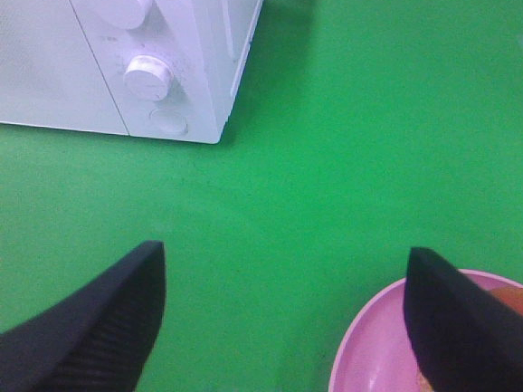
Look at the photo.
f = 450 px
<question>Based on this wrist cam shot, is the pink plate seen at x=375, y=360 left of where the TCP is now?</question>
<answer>nope</answer>
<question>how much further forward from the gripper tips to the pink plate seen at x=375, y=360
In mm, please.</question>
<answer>150</answer>
